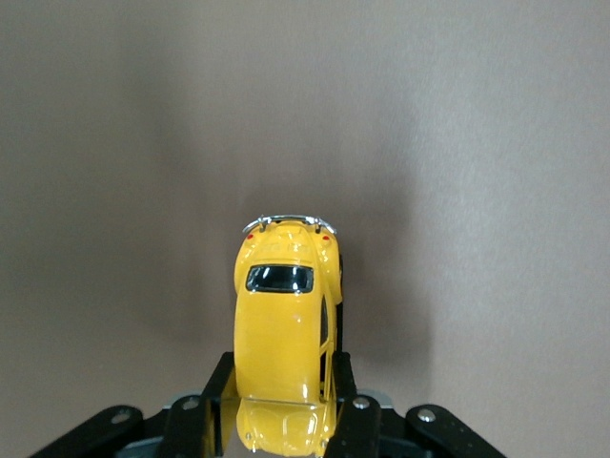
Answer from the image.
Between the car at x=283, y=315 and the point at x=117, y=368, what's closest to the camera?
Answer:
car at x=283, y=315
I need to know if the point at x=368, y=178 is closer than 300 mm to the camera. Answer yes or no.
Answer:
Yes.
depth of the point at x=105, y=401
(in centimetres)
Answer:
19.5
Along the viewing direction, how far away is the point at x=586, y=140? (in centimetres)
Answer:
14.3
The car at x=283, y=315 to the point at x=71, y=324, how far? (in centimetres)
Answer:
13.2
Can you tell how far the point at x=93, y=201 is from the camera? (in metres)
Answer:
0.183
